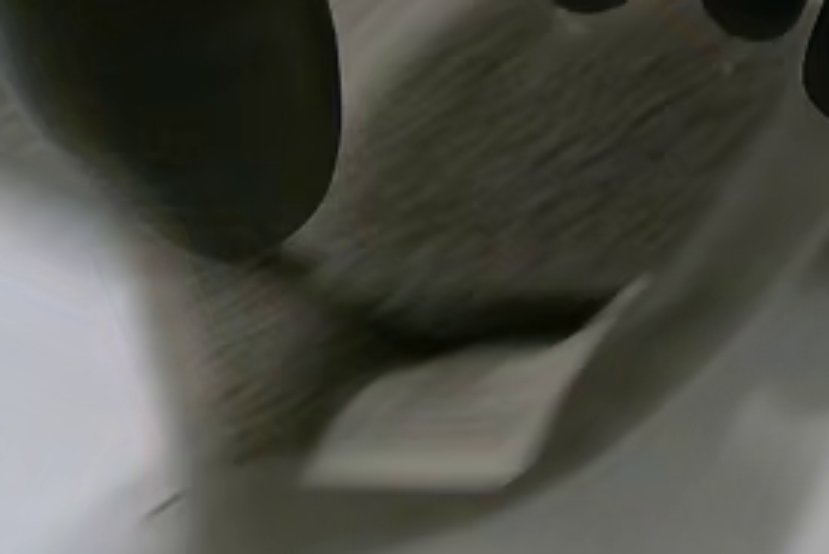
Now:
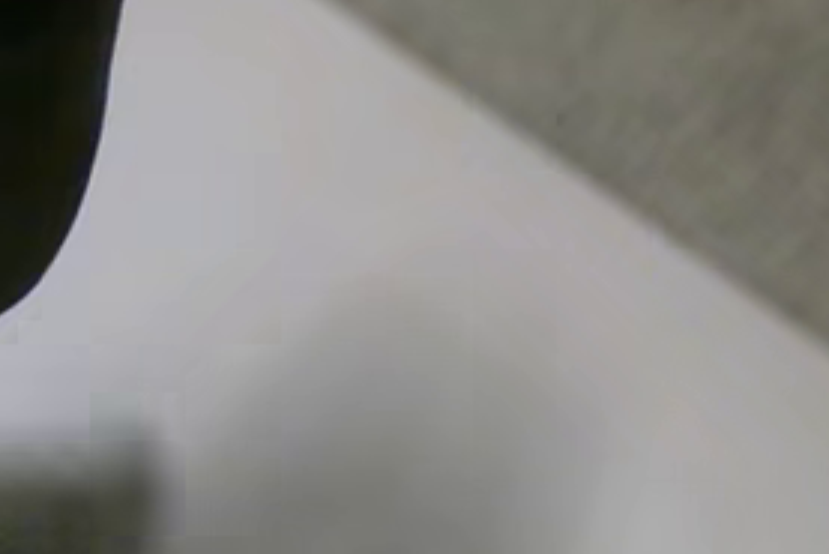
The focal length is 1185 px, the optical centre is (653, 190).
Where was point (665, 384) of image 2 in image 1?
out of view
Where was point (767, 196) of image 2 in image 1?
out of view
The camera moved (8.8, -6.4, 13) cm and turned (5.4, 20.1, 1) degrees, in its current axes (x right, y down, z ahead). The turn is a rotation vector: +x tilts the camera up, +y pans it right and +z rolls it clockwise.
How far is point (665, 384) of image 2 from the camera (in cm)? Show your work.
Match in image 1: out of view, so can't triangulate
Depth: about 46.1 cm
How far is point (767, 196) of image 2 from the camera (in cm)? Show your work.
Match in image 1: out of view, so can't triangulate
Depth: about 56.8 cm
